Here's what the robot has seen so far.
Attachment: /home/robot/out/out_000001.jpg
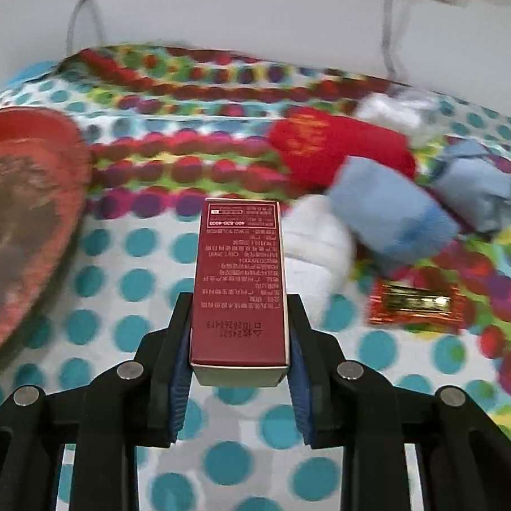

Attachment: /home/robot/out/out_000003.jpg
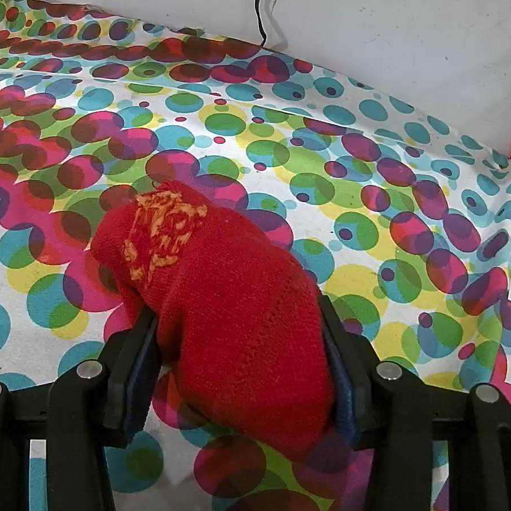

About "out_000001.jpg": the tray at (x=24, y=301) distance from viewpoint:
6.5 inches
